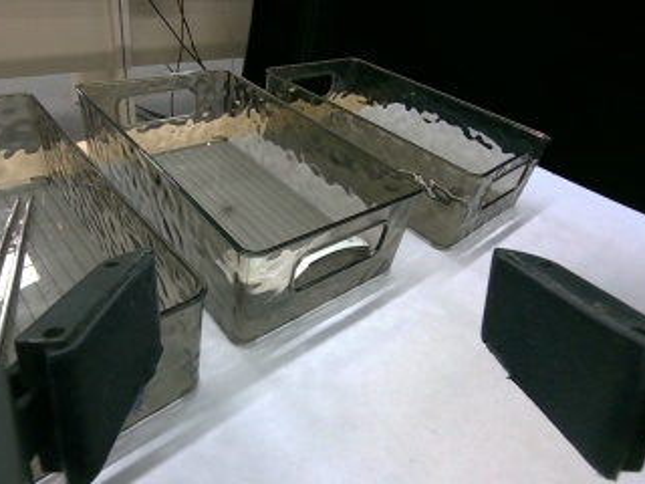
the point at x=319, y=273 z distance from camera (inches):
12.1
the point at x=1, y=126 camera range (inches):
12.6
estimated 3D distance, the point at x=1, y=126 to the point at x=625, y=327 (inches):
15.9
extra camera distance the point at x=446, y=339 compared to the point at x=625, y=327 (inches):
9.5
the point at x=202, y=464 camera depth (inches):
8.3
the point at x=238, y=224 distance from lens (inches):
14.3
